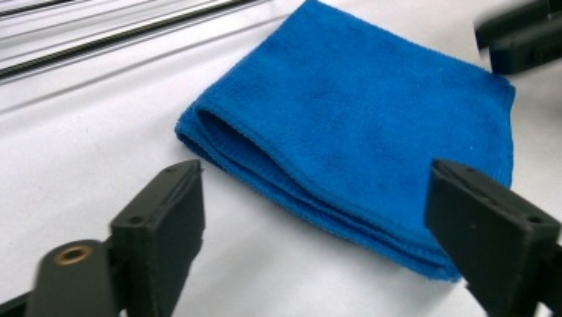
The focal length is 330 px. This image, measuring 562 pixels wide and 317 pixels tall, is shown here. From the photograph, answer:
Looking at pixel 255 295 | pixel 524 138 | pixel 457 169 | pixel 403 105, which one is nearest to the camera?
pixel 457 169

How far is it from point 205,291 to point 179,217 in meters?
0.068

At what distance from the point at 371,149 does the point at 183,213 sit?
0.376 feet

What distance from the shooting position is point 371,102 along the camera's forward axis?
0.190m

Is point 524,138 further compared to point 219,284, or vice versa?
point 524,138

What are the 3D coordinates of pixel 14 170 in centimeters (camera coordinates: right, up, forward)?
(-12.2, -0.6, 14.9)

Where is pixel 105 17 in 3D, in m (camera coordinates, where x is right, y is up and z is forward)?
(-0.116, 0.093, 0.217)

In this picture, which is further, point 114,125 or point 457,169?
point 114,125

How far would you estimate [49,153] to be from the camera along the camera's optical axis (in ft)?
0.512

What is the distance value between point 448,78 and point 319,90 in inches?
3.51

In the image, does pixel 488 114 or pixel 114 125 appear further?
pixel 488 114

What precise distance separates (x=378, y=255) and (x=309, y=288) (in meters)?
0.037

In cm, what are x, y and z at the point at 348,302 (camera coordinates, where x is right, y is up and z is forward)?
(2.9, -6.1, 13.8)

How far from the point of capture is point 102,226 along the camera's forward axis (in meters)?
0.141

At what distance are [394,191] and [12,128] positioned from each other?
7.40 inches

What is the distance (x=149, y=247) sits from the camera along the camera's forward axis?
6.4 cm

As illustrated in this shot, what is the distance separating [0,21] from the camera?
0.200 meters

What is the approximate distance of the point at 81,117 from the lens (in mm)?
170

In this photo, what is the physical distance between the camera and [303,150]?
16.0 centimetres

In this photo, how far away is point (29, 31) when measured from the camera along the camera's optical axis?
0.653ft

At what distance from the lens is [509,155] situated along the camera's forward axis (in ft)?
0.588

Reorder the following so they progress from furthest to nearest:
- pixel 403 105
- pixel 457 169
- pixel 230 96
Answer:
pixel 403 105 → pixel 230 96 → pixel 457 169

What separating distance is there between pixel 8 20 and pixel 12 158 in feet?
0.352
